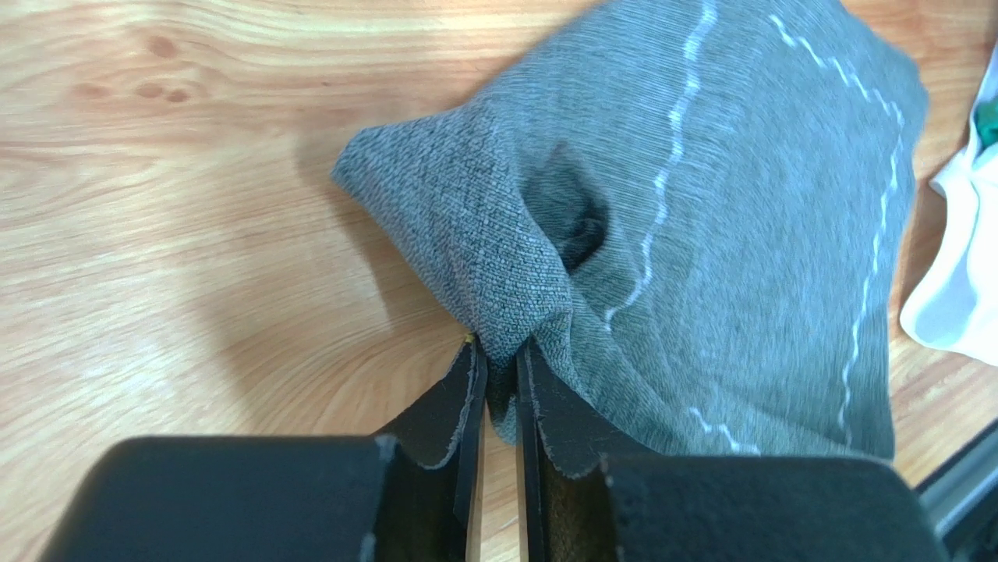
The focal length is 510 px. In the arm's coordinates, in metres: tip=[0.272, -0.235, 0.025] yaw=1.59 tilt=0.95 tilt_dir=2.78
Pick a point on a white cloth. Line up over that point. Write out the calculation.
White cloth: at (951, 307)
Spot straight below the gripper: (480, 343)
Error right in the picture ≈ 0.286 m
Error up in the picture ≈ 0.006 m
Picture right, in the arm's axes = (cos(yaw), sin(yaw)) = (cos(1.59), sin(1.59)) = (-0.019, 1.000)
Picture up, in the arm's axes = (-sin(yaw), cos(yaw)) = (-1.000, -0.019)
Move = error right × picture right + error up × picture up = 0.286 × (-0.019, 1.000) + 0.006 × (-1.000, -0.019) = (-0.011, 0.286) m
Target = tip + move = (0.272, -0.235) + (-0.011, 0.286) = (0.261, 0.051) m
Distance to move = √((-0.011)² + 0.286²) = 0.286 m
Lined up to begin with (within 0.02 m)? 0.286 ≥ 0.02, so no
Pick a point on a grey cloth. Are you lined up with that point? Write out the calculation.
Grey cloth: at (642, 211)
Spot straight below the gripper: (480, 343)
Error right in the picture ≈ 0.064 m
Error up in the picture ≈ 0.046 m
Picture right, in the arm's axes = (cos(yaw), sin(yaw)) = (cos(1.59), sin(1.59)) = (-0.019, 1.000)
Picture up, in the arm's axes = (-sin(yaw), cos(yaw)) = (-1.000, -0.019)
Move = error right × picture right + error up × picture up = 0.064 × (-0.019, 1.000) + 0.046 × (-1.000, -0.019) = (-0.047, 0.063) m
Target = tip + move = (0.272, -0.235) + (-0.047, 0.063) = (0.225, -0.172) m
Distance to move = √((-0.047)² + 0.063²) = 0.079 m
Lined up (within 0.02 m)? 0.079 ≥ 0.02, so no
